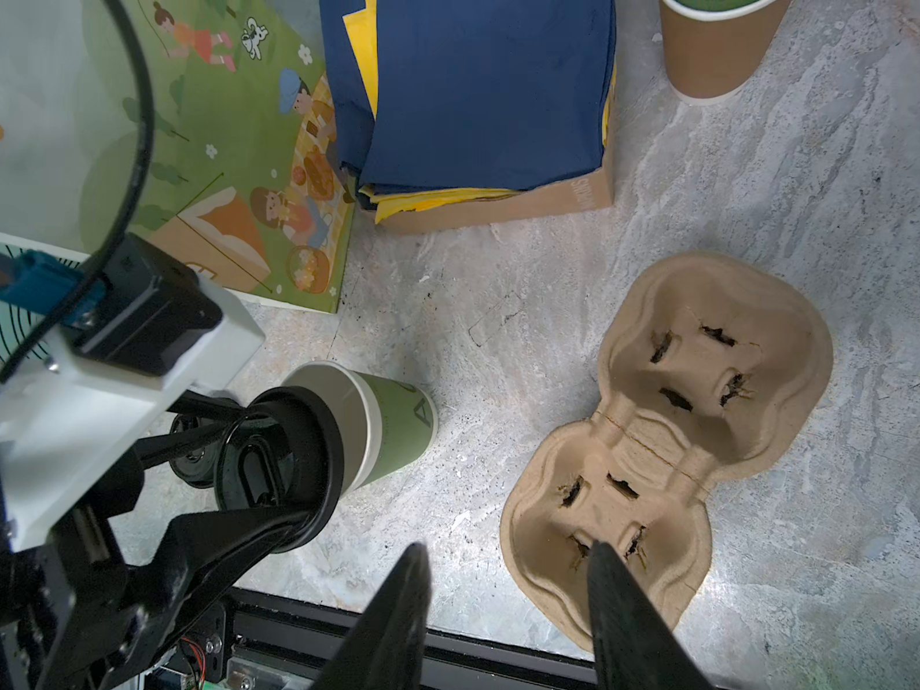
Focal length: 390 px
Question: If the pulp carrier slides left in the image, does the sideways gap between it and the green cup get smaller?
Options: no | yes
Answer: yes

Question: Suppose the left side of the image were blacked out. Would the pulp carrier be hidden?
Options: yes | no
Answer: no

Question: If the gripper swept sideways toward the green cup, which of its sides, right or left, would the gripper reach last, as seen from the camera?
Options: right | left
Answer: left

